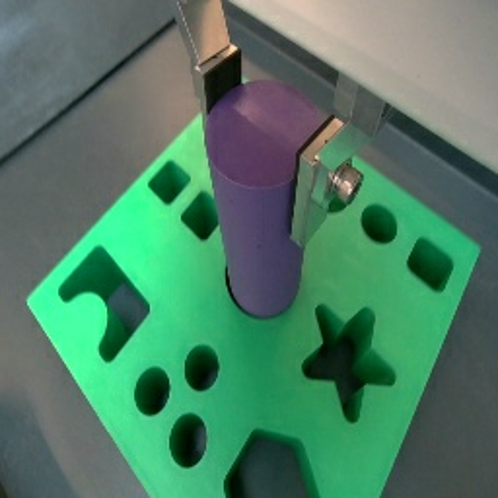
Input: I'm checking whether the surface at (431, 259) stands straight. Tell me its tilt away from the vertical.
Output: Roughly 2 deg
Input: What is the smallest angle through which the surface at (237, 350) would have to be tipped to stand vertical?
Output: Roughly 90 deg
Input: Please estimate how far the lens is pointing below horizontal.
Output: Roughly 60 deg
